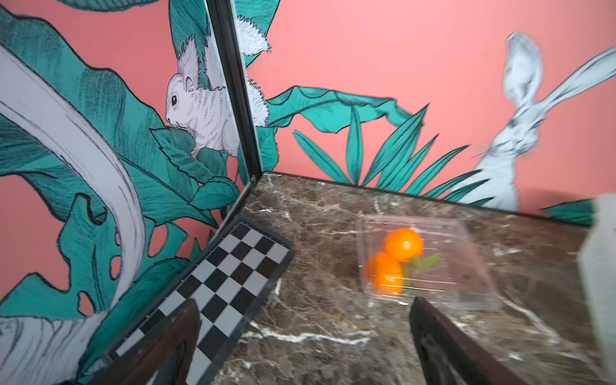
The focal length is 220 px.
Where does the orange seen at (403, 243) sit laterally compared with the fingertips? right: 150 mm
By how much should the gripper move forward to bring its tips level with the orange seen at (403, 243)? roughly 188 mm
How should I move, left or right, to get my gripper in line with the container seen at (456, 285)? right
what's the forward distance to the container seen at (456, 285) from the fingertips along the gripper's pointing direction roughly 170 mm
